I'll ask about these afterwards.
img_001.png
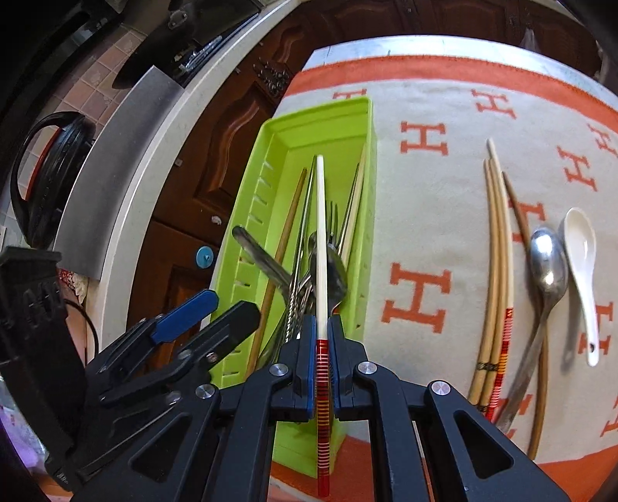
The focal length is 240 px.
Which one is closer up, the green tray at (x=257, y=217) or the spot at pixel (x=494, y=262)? spot at pixel (x=494, y=262)
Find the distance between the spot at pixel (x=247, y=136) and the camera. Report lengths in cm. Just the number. 41.1
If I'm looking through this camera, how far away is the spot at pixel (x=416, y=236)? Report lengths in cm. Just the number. 17.0
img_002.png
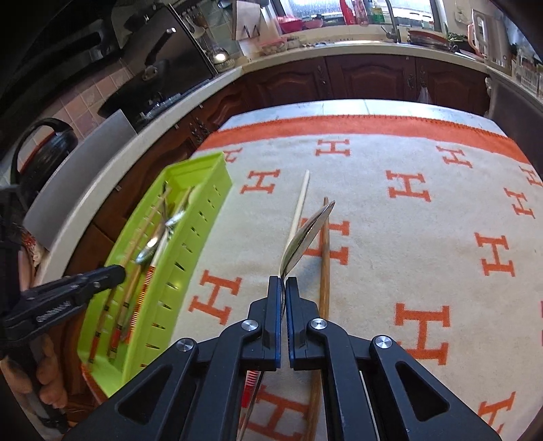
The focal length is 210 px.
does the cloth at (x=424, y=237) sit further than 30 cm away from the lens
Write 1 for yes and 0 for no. 0
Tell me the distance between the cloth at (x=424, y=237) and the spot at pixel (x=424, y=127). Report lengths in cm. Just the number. 22.4
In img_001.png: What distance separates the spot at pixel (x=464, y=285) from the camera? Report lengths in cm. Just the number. 14.7
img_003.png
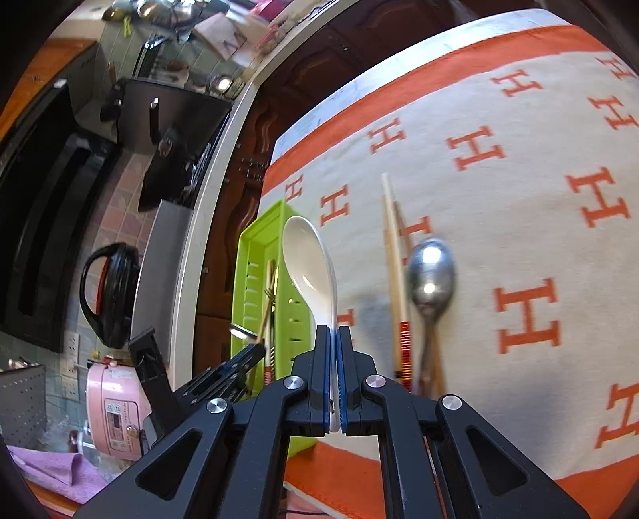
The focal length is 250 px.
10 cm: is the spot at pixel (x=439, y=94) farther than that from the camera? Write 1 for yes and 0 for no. 1
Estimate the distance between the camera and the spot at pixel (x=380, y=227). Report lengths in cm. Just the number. 22.4
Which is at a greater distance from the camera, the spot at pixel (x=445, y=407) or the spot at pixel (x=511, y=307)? spot at pixel (x=511, y=307)
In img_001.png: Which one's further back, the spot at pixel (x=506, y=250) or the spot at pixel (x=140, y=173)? spot at pixel (x=140, y=173)
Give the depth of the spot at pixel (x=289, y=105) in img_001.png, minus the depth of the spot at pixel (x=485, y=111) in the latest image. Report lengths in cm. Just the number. 12.2
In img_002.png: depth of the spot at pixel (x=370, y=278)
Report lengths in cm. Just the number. 14.7
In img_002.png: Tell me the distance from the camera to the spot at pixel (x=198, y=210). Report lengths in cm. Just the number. 20.6
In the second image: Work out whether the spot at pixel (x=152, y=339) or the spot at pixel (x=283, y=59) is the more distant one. spot at pixel (x=283, y=59)
